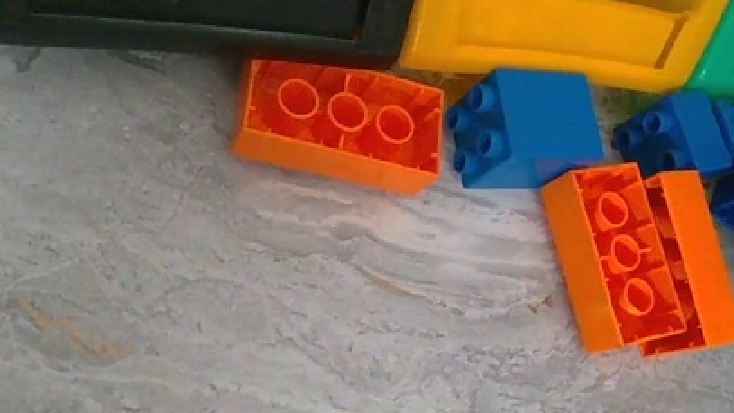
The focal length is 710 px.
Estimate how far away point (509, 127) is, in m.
0.23
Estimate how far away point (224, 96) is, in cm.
22.8
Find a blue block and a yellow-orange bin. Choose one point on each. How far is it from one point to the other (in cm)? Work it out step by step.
Blue block: pixel (523, 125), depth ≈ 23.2 cm
Yellow-orange bin: pixel (568, 18), depth ≈ 23.4 cm
Gap across the image ≈ 3.9 cm
Depth gap = 23.4 - 23.2 = 0.2 cm
Total distance = sqrt(gap across the image^2 + depth gap^2) = sqrt(3.9^2 + 0.2^2) = 3.9 cm
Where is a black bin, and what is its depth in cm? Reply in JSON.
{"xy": [192, 0], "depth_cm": 19.0}
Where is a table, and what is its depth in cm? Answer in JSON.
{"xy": [228, 381], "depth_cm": 20.7}
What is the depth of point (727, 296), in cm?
24.9
